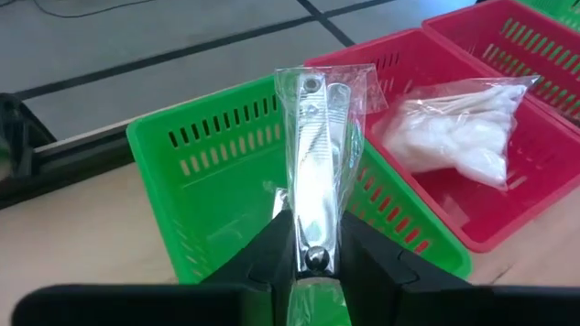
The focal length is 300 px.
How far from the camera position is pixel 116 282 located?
0.546 feet

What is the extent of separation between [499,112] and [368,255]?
16.2cm

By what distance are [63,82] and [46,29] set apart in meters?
0.557

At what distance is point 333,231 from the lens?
9.2cm

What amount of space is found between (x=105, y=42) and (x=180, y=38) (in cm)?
41.4

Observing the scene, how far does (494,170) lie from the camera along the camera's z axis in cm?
15.4

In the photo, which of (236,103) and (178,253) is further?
(236,103)

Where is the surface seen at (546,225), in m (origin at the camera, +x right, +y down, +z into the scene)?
(0.175, 0.043, 0.200)

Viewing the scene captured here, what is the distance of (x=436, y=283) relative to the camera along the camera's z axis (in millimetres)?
57

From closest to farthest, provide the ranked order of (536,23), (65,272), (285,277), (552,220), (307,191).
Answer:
(285,277)
(307,191)
(65,272)
(552,220)
(536,23)

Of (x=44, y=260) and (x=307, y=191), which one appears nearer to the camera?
(x=307, y=191)

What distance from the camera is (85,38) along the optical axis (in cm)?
171.4

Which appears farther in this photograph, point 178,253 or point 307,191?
point 178,253

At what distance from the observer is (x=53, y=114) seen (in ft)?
4.447

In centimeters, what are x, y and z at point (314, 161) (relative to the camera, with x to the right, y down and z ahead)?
(0.8, 0.0, 10.1)

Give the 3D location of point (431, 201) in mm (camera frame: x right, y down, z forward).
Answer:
(67, 19, 140)

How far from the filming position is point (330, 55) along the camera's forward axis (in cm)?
20.4

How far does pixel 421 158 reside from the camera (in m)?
0.183

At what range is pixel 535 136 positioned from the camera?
0.186 m

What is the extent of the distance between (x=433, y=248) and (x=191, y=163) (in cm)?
14.9

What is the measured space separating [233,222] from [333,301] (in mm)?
76

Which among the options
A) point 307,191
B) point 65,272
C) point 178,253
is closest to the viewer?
point 307,191

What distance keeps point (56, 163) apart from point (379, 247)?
0.698 feet
